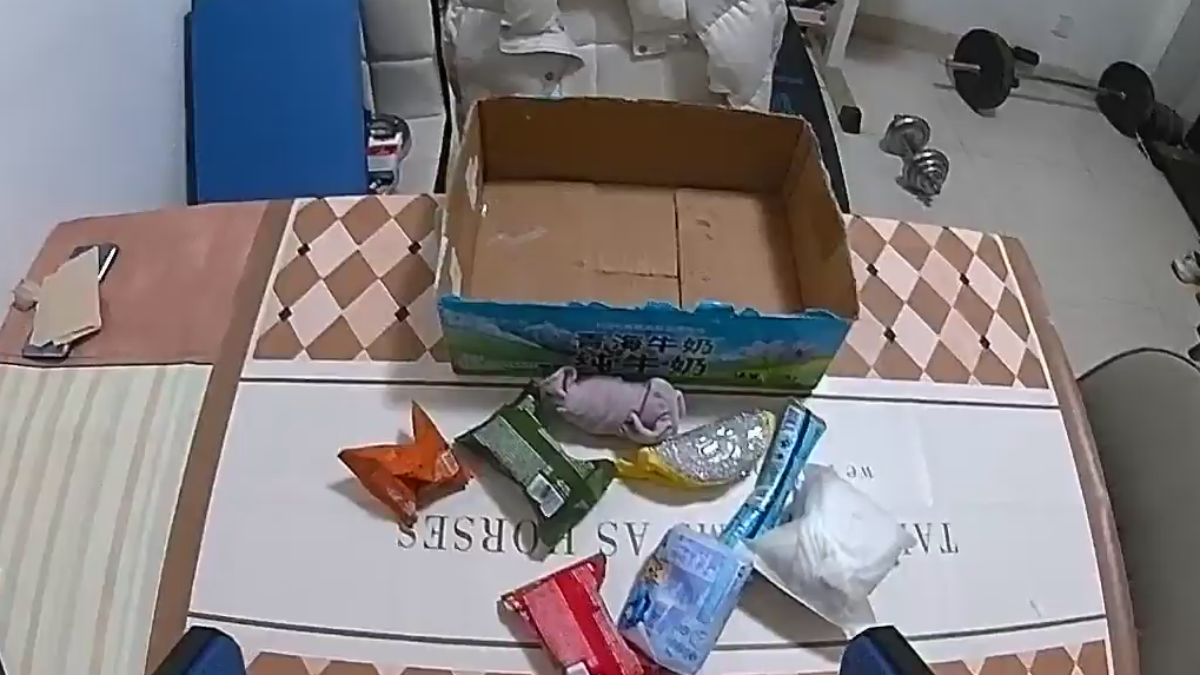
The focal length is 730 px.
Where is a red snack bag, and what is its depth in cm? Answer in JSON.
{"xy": [604, 674], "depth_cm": 45.9}
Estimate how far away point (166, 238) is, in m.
0.695
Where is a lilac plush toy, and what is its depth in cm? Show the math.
Location: (610, 408)
Edges: (540, 396), (682, 415)
Size in the image = sqrt((682 - 540)**2 + (415 - 396)**2) = 143 px
Real size ~ 10.9 cm
Depth = focal length * real size / size in the image = 730 * 10.9 / 143 = 55.6 cm
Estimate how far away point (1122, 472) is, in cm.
53.7
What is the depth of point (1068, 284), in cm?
155.4
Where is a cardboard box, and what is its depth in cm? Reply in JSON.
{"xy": [610, 237], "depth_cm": 67.1}
